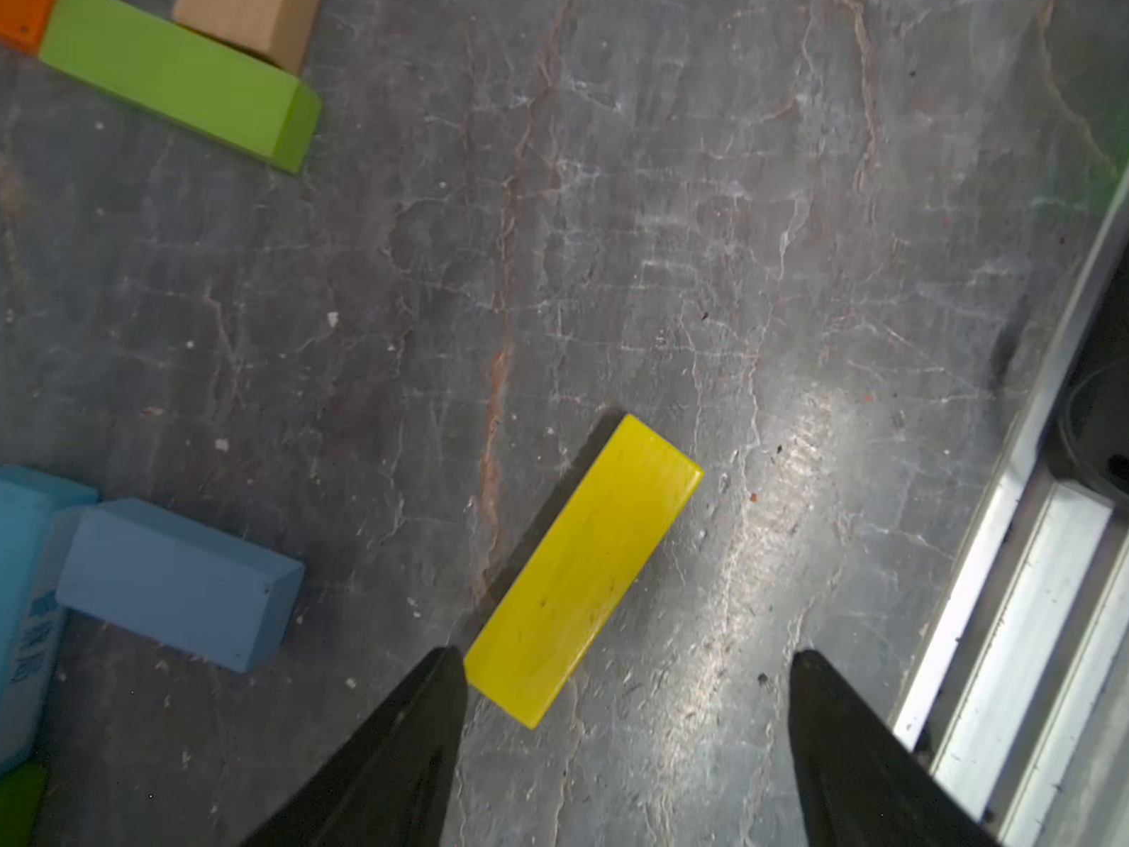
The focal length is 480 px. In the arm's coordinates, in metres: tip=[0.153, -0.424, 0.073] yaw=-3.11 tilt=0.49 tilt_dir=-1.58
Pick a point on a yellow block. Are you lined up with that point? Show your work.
Yellow block: at (584, 571)
Going straight down, the gripper lands at: (619, 594)
Offset right in the picture: about -0.010 m
Offset up in the picture: about 0.006 m
Picture right, in the arm's axes = (cos(yaw), sin(yaw)) = (cos(-3.11), sin(-3.11)) = (-1.000, -0.032)
Picture up, in the arm's axes = (-sin(yaw), cos(yaw)) = (0.032, -1.000)
Move = offset right * picture right + offset up * picture up = -0.010 * (-1.000, -0.032) + 0.006 * (0.032, -1.000) = (0.010, -0.006) m
New position = tip + move = (0.153, -0.424) + (0.010, -0.006) = (0.163, -0.430) m
Length of the move = sqrt(0.010^2 + (-0.006)^2) = 0.012 m
Lined up (within 0.02 m)? 0.012 < 0.02, so yes
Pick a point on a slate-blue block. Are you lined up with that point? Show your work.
Slate-blue block: at (178, 581)
Going straight down, the gripper lands at: (619, 594)
Offset right in the picture: about -0.129 m
Offset up in the picture: about 0.004 m
Picture right, in the arm's axes = (cos(yaw), sin(yaw)) = (cos(-3.11), sin(-3.11)) = (-1.000, -0.032)
Picture up, in the arm's axes = (-sin(yaw), cos(yaw)) = (0.032, -1.000)
Move = offset right * picture right + offset up * picture up = -0.129 * (-1.000, -0.032) + 0.004 * (0.032, -1.000) = (0.129, 0.000) m
New position = tip + move = (0.153, -0.424) + (0.129, 0.000) = (0.282, -0.424) m
Length of the move = sqrt(0.129^2 + 0.000^2) = 0.129 m
Lined up (within 0.02 m)? 0.129 >= 0.02, so no
